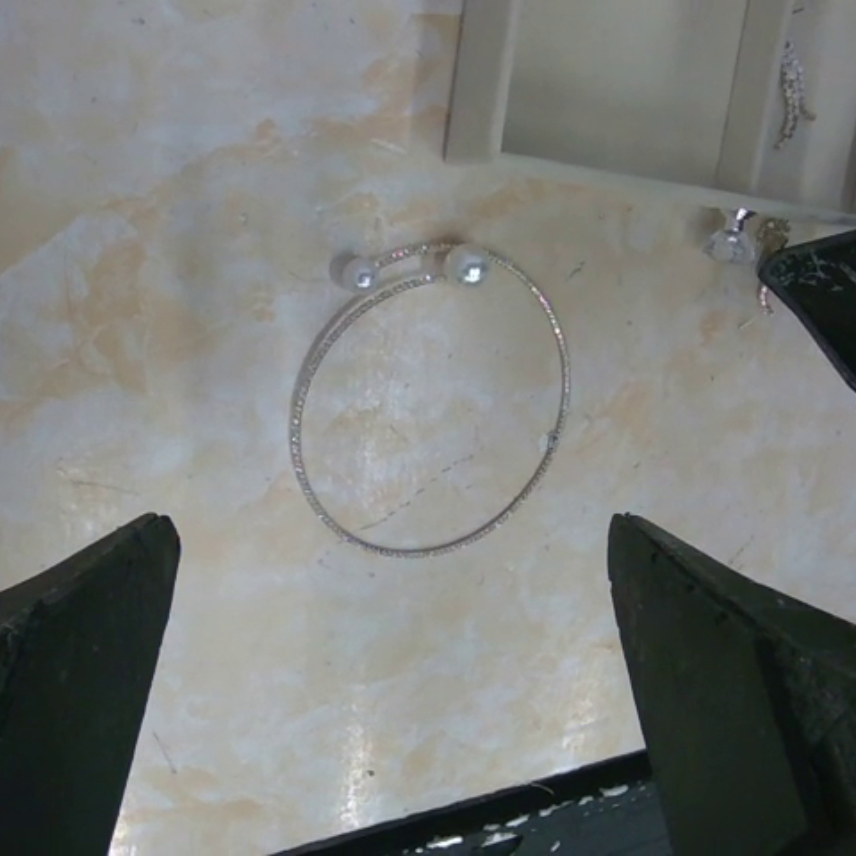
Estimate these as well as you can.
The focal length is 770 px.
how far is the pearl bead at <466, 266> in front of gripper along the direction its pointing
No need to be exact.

12 centimetres

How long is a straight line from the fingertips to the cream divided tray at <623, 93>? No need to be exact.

19 centimetres

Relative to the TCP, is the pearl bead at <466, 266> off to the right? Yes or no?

yes

